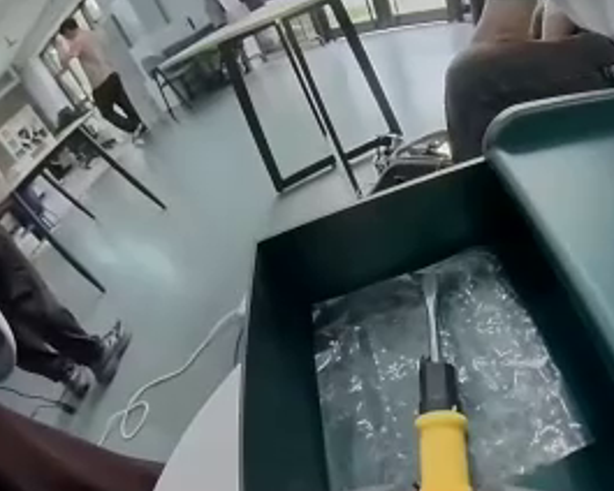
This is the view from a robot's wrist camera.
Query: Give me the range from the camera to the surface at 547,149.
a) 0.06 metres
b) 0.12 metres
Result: b)
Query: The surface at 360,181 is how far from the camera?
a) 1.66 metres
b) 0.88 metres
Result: a)
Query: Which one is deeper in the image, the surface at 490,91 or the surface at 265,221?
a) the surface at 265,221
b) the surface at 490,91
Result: a)
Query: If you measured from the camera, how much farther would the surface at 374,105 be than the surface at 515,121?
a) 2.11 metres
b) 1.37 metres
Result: a)
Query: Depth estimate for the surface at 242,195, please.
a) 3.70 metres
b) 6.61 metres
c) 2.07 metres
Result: c)
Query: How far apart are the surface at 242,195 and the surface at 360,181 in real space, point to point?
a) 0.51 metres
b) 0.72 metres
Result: b)
